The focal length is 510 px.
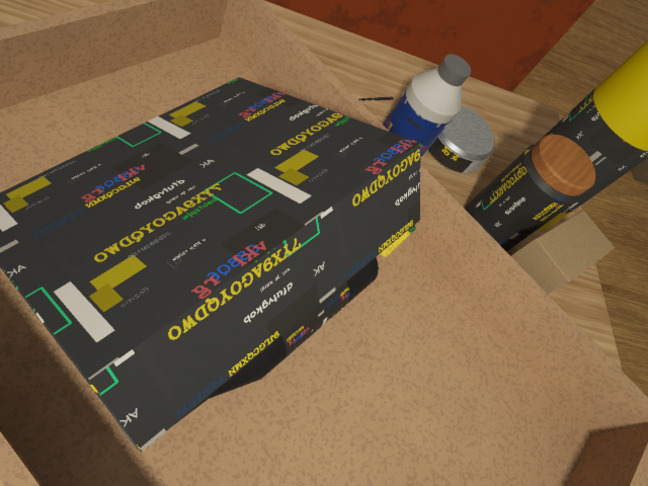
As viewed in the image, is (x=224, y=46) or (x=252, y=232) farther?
(x=224, y=46)

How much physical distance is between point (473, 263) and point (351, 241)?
243 mm

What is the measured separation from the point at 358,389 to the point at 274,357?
0.099 metres

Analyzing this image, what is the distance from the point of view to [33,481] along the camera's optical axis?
0.883ft

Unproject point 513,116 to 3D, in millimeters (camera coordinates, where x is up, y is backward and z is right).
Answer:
(178, -721, 268)

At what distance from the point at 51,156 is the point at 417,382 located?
0.377m

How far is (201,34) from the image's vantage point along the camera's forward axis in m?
0.559

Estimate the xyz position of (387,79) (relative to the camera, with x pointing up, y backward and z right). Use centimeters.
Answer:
(21.1, -66.1, 8.2)

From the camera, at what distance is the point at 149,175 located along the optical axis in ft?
1.011

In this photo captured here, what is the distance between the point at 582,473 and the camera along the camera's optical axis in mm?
461

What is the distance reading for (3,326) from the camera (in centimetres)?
36.4

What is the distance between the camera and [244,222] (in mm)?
263

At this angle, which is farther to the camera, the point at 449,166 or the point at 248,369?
the point at 449,166

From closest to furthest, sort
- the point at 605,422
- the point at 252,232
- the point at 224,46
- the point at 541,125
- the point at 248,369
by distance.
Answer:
the point at 252,232 < the point at 248,369 < the point at 605,422 < the point at 224,46 < the point at 541,125

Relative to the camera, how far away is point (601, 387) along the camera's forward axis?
0.465 m

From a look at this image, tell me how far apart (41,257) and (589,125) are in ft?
1.624

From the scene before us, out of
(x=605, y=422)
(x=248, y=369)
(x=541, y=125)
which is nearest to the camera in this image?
(x=248, y=369)

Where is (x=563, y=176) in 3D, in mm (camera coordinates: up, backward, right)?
(61, -469, 220)

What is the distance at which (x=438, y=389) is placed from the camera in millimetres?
465

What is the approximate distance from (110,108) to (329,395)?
1.092 feet

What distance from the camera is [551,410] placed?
19.58 inches

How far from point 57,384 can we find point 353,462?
0.229 m
